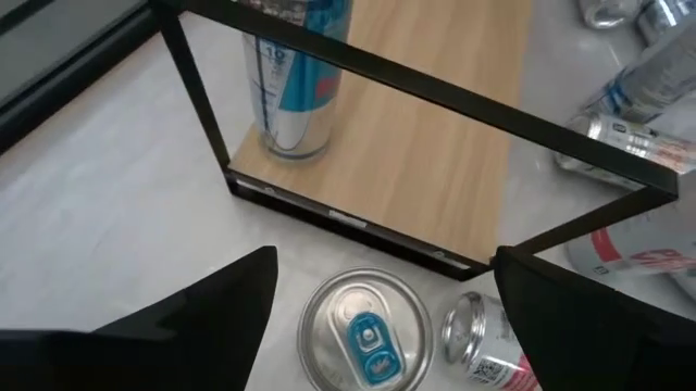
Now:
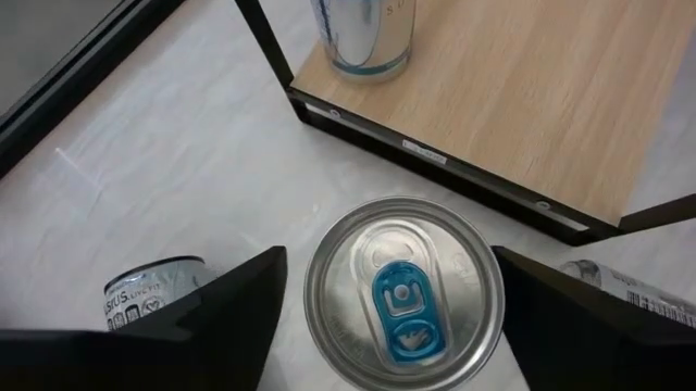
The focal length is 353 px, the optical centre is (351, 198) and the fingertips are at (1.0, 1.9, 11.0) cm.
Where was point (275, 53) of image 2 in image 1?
[216, 137]
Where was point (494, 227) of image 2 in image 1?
[408, 274]
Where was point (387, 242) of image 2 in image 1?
[355, 299]
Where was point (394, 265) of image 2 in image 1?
[362, 315]
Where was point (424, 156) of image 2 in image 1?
[347, 222]
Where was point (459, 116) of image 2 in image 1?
[372, 191]
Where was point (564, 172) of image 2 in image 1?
[450, 230]
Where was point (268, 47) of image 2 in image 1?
[210, 130]
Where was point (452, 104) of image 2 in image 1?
[365, 182]
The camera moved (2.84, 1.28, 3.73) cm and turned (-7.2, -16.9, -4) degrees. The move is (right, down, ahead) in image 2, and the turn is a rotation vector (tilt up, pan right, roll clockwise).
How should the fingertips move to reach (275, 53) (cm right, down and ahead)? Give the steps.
Match in image 1: (216, 137)
Lens distortion: small
With the camera's turn undone = (216, 137) rotated by (7.2, 16.9, 4) degrees = (330, 90)
Shift in x = 330 − 275 = 55 px
Pixels from centre = 330 − 351 = -21 px
Depth = (focal length × move right − pixels from centre × move ahead) ÷ shift = (353 × 2.84 − (-21) × 3.73) ÷ 55 = (1002.52 − (-78.33)) ÷ 55 = 1080.85 ÷ 55 = 19.7 cm
Right of the camera = (x − centre x) × depth ÷ focal length = (275 − 351) × 19.7 ÷ 353 = -4.2 cm
Down from the camera = (y − centre y) × depth ÷ focal length = (53 − 198) × 19.7 ÷ 353 = -8.1 cm
From the fingertips = (right, down, depth) − fingertips = (-4.2, -8.1, 19.7) − (1.0, 1.9, 11.0) = (-5.2, -10.0, 8.7) cm
Is that point where the fingertips would close? no
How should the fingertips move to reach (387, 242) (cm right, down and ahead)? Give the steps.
Match in image 1: (355, 299)
Lens distortion: small
With the camera's turn undone = (355, 299) rotated by (7.2, 16.9, 4) degrees = (455, 259)
Shift in x = 455 − 387 = 68 px
Pixels from centre = 455 − 351 = 104 px
Depth = (focal length × move right − pixels from centre × move ahead) ÷ shift = (353 × 2.84 − 104 × 3.73) ÷ 68 = (1002.52 − 387.92) ÷ 68 = 614.6 ÷ 68 = 9.0 cm
Right of the camera = (x − centre x) × depth ÷ focal length = (387 − 351) × 9.0 ÷ 353 = 0.9 cm
Down from the camera = (y − centre y) × depth ÷ focal length = (242 − 198) × 9.0 ÷ 353 = 1.1 cm
From the fingertips = (right, down, depth) − fingertips = (0.9, 1.1, 9.0) − (1.0, 1.9, 11.0) = (-0.1, -0.8, -2.0) cm
Is that point where the fingertips would close? maybe
